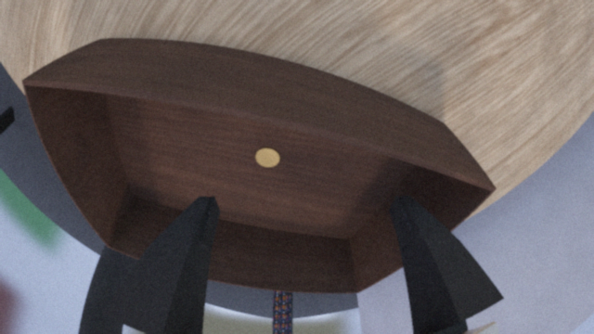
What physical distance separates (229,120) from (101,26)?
13.6 centimetres

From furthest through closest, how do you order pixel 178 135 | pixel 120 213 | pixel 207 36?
pixel 120 213
pixel 178 135
pixel 207 36

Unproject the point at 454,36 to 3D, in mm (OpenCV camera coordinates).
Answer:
(111, -92, 101)

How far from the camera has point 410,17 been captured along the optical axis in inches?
3.85

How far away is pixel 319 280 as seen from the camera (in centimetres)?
21.1

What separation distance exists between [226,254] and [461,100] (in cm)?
26.6

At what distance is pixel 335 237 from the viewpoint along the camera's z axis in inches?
10.21

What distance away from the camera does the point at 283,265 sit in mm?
214

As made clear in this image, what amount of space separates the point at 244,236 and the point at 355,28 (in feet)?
0.729

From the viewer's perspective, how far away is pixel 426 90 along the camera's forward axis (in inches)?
5.20

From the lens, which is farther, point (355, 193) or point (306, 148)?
point (355, 193)

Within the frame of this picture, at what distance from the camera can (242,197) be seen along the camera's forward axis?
204 mm

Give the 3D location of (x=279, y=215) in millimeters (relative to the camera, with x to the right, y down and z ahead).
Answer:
(-19, 53, 225)

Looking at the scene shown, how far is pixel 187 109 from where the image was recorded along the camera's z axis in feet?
0.457

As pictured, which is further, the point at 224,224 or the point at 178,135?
the point at 224,224

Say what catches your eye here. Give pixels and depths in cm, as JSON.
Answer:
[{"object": "coin", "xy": [267, 157], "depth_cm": 16.8}, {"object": "bin", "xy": [196, 152], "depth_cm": 16.6}]

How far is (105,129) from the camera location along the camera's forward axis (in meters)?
0.133

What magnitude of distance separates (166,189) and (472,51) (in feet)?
1.015
